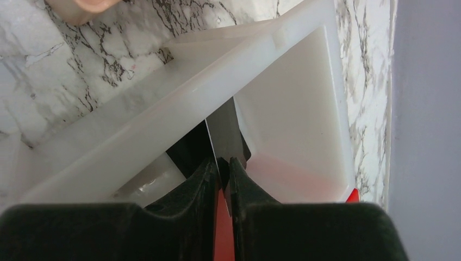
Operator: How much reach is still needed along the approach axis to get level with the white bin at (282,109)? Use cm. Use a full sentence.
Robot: The white bin at (282,109) lies ahead of the gripper tips, along the gripper axis, by 1.9 cm.
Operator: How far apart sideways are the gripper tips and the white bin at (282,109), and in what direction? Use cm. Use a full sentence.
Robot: In the left-right direction, the white bin at (282,109) is displaced from the claw by 3.6 cm to the right.
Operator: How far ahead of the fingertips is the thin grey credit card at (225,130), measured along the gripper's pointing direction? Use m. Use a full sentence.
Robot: Along the gripper's pointing direction, the thin grey credit card at (225,130) lies ahead of the fingertips by 0.017 m.
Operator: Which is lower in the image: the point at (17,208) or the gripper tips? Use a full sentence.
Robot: The point at (17,208) is lower in the image.
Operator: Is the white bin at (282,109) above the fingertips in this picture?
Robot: Yes.
